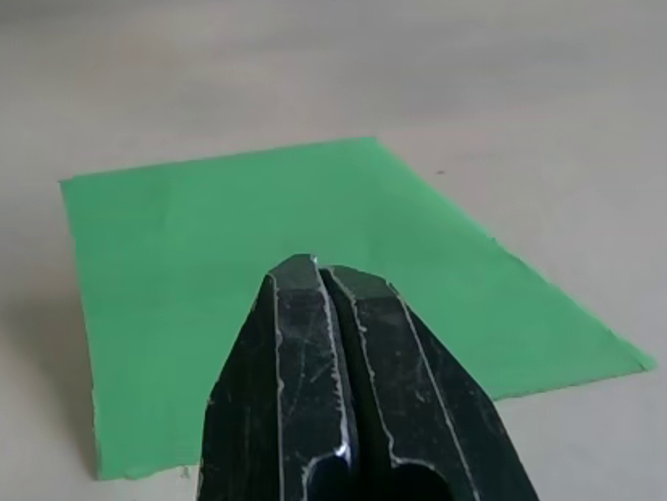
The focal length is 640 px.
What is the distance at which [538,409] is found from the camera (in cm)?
16.4

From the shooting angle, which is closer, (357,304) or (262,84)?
(357,304)

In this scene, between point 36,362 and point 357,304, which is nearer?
point 357,304

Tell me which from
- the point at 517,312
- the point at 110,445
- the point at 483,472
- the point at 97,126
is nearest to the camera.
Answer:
the point at 483,472

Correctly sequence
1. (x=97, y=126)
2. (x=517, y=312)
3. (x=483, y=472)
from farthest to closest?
(x=97, y=126) → (x=517, y=312) → (x=483, y=472)

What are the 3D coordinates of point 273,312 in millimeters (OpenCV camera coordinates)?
(-7, 7, 74)

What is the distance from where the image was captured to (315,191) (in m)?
0.203

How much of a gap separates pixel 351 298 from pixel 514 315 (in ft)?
0.370

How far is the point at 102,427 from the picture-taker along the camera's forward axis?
0.151 meters

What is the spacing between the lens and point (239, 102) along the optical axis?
227mm

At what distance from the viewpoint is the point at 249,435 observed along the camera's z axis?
6.2 centimetres

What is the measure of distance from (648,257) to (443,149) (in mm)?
71

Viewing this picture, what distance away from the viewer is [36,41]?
24.1 centimetres

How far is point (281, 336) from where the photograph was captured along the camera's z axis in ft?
0.231

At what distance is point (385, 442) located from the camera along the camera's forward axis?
61mm

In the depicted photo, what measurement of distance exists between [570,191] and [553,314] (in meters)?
0.050

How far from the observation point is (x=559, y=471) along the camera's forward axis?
155 mm

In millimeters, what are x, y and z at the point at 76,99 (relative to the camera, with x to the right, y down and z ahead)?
(-94, -55, 222)

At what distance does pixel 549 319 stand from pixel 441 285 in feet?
0.099

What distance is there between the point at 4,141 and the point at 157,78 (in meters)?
0.060

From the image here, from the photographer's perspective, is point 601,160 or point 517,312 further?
point 601,160

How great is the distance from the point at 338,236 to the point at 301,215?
0.014m

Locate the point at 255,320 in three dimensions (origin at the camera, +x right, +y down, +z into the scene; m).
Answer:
(-0.009, 0.008, 0.076)
